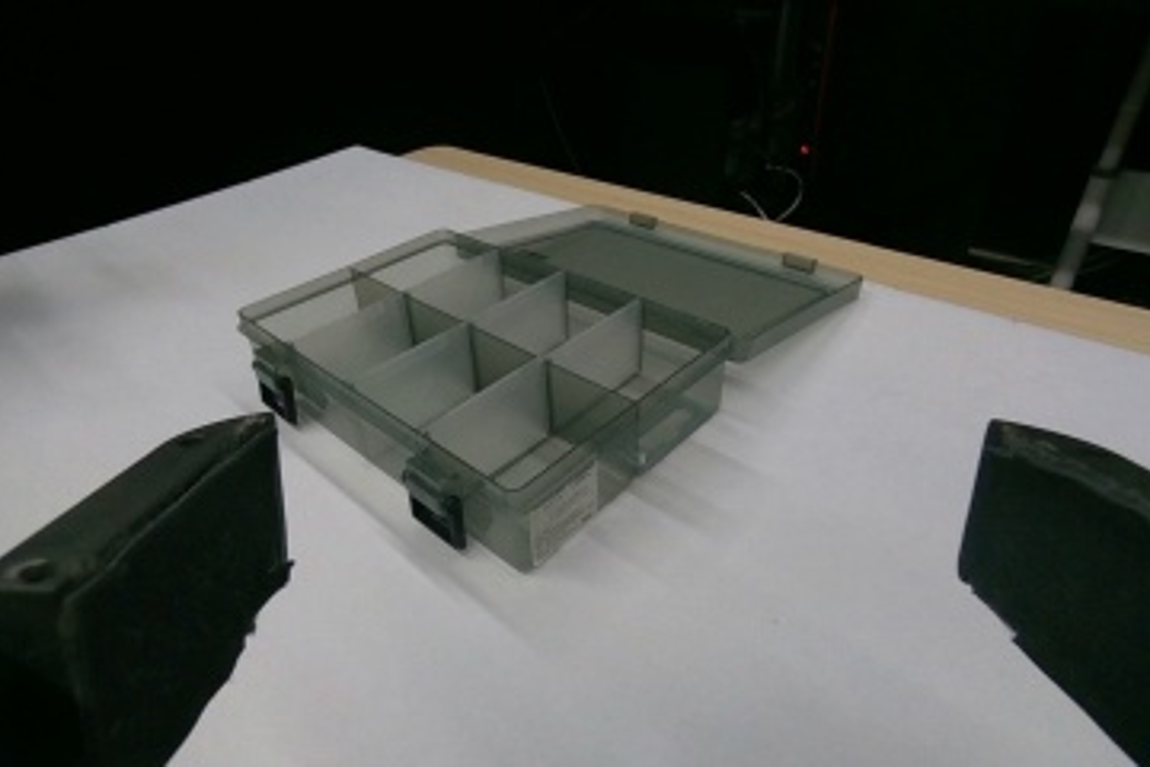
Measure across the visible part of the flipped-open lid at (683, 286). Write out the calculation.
Actual size ≈ 20.3 cm
Edges: (475, 232), (809, 319)
Size in the image = √((809 − 475)² + (319 − 232)²) = 345 px
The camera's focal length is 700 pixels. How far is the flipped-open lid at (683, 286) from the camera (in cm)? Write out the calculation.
Distance = focal length × actual size ÷ size in the image = 700 × 20.3 ÷ 345 = 41.2 cm
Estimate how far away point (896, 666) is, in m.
0.204
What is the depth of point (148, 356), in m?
0.392
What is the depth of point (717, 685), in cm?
20.4
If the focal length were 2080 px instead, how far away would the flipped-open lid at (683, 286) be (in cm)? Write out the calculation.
Distance = focal length × actual size ÷ size in the image = 2080 × 20.3 ÷ 345 = 122.4 cm
